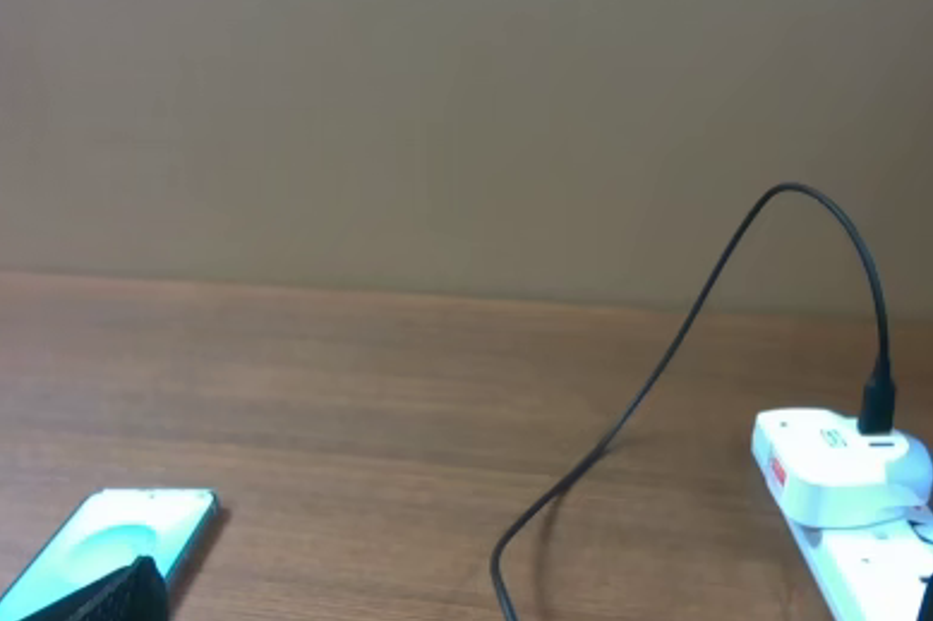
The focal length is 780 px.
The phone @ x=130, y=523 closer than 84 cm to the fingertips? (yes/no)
Yes.
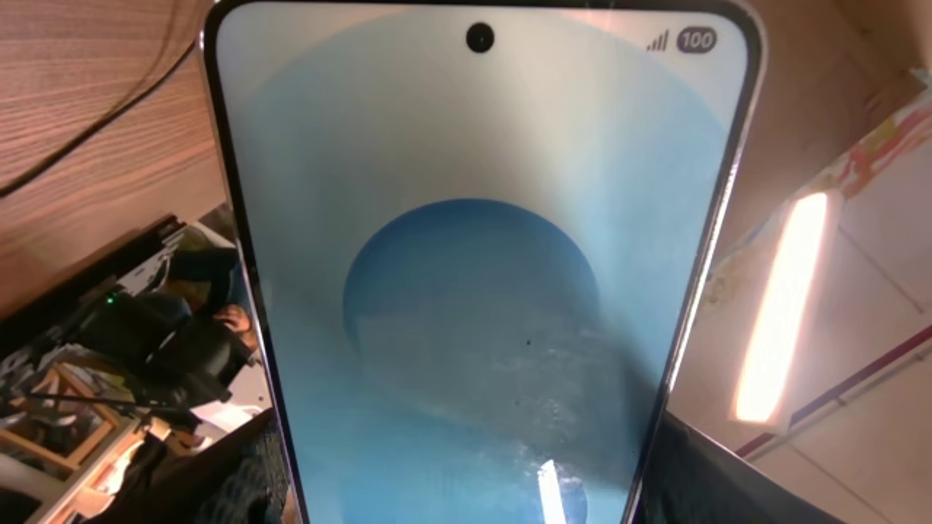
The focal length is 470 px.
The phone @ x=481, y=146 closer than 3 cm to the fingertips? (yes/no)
No.
